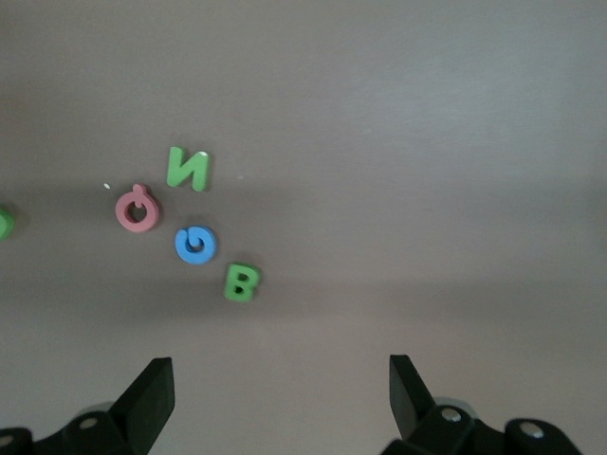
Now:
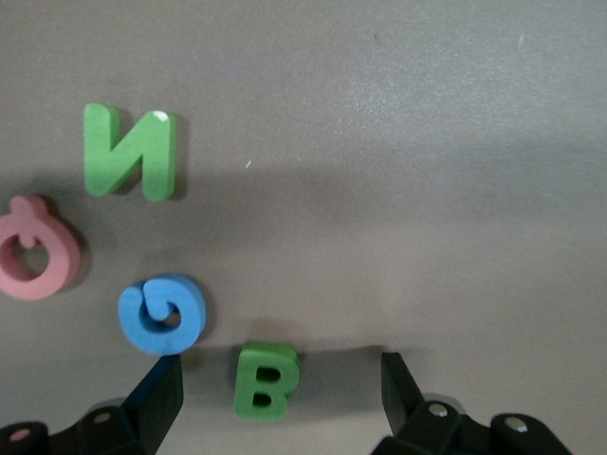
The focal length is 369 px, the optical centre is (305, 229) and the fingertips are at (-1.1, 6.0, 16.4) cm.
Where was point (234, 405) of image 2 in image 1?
[225, 290]
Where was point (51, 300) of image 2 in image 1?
[145, 233]
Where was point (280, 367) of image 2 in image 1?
[249, 274]
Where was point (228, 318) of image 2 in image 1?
[226, 249]
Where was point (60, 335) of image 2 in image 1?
[145, 250]
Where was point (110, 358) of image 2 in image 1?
[167, 264]
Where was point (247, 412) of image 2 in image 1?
[231, 295]
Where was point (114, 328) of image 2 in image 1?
[172, 248]
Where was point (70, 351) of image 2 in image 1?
[150, 257]
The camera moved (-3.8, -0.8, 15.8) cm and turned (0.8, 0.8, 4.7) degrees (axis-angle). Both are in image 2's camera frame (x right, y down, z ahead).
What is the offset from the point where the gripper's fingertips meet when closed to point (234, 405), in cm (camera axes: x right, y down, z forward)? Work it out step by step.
In image 1: (225, 290)
Lens distortion: small
With the camera's turn undone = (225, 290) rotated by (-0.8, -0.8, -4.7) degrees = (225, 302)
Parallax in y = 302 - 405 = -103 px
Pixels from centre = 302 - 229 = 73 px
Depth = (focal length × move down - pixels from centre × move ahead) / parallax = (369 × (-0.8) - 73 × 15.8) / (-103) = (-295.2 - 1153.4) / (-103) = -1448.6 / (-103) = 14.1 cm
Right of the camera = (x - centre x) × depth / focal length = (234 - 305) × 14.1 / 369 = -2.7 cm
Down from the camera = (y - centre y) × depth / focal length = (405 - 229) × 14.1 / 369 = 6.7 cm
Offset = (right, down, depth) - fingertips = (-2.7, 6.7, 14.1) - (-1.1, 6.0, 16.4) = (-1.6, 0.7, -2.3) cm
Would the fingertips close on that exact spot? yes
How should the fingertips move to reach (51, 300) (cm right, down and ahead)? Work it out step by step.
In image 1: (145, 233)
Lens distortion: small
With the camera's turn undone = (145, 233) rotated by (-0.8, -0.8, -4.7) degrees = (140, 252)
Parallax in x = 140 - 51 = 89 px
Pixels from centre = 140 - 305 = -165 px
Depth = (focal length × move right - pixels from centre × move ahead) / parallax = (369 × (-3.8) - (-165) × 15.8) / 89 = (-1402.2 - (-2607)) / 89 = 1204.8 / 89 = 13.5 cm
Right of the camera ≈ -9.4 cm
Down from the camera ≈ 2.7 cm
Offset = (right, down, depth) - fingertips = (-9.4, 2.7, 13.5) - (-1.1, 6.0, 16.4) = (-8.3, -3.3, -2.9) cm
Would the fingertips close on that exact spot? no
